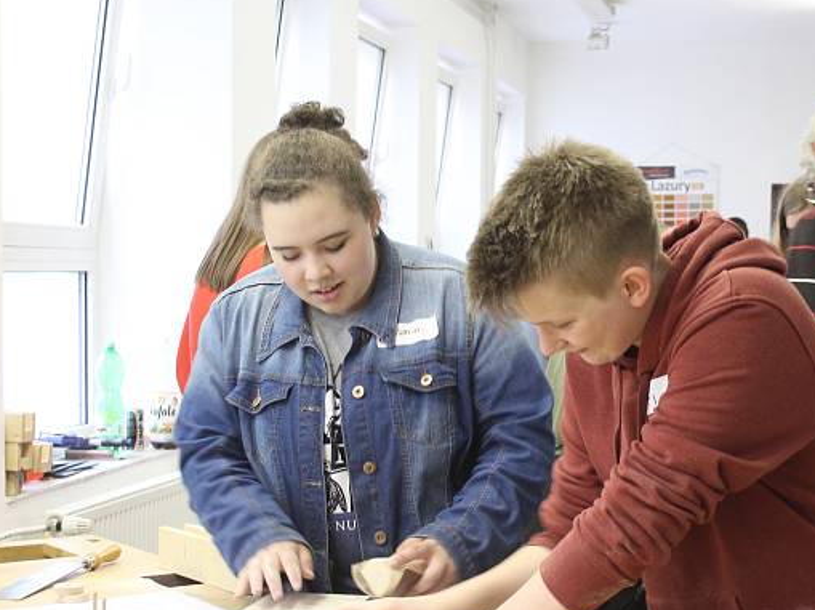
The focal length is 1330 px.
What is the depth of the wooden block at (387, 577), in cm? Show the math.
Edge pixels: (352, 581), (416, 573)
Real size ≈ 8.8 cm
Apparent size = √((416 − 352)² + (581 − 573)²) = 64 px
Depth = focal length × real size ÷ apparent size = 1330 × 8.8 ÷ 64 = 182.9 cm
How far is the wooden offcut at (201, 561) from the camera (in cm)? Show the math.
Edge pixels: (158, 546), (235, 578)
Real size ≈ 14.3 cm
Apparent size = √((235 − 158)² + (578 − 546)²) = 83 px
Depth = focal length × real size ÷ apparent size = 1330 × 14.3 ÷ 83 = 229.1 cm
